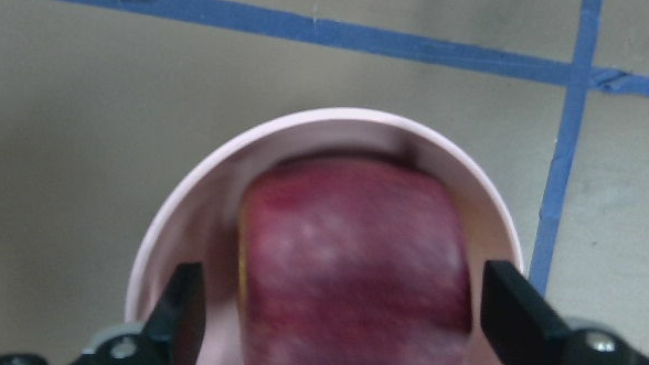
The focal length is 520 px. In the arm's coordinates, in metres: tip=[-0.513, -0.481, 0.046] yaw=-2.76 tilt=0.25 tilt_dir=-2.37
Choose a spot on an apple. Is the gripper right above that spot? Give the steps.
Apple: at (355, 312)
Spot straight below the gripper: (342, 284)
Gap right in the picture ≈ -0.002 m
Gap up in the picture ≈ -0.001 m
Picture right, in the arm's axes = (cos(yaw), sin(yaw)) = (cos(-2.76), sin(-2.76)) = (-0.928, -0.372)
Picture up, in the arm's axes = (-sin(yaw), cos(yaw)) = (0.372, -0.928)
Move = gap right · picture right + gap up · picture up = -0.002 · (-0.928, -0.372) + (-0.001) · (0.372, -0.928) = (0.001, 0.002) m
Goal = tip + move = (-0.513, -0.481) + (0.001, 0.002) = (-0.512, -0.479) m
Distance to move = √(0.001² + 0.002²) = 0.002 m
Lined up (within 0.02 m)? 0.002 < 0.02, so yes
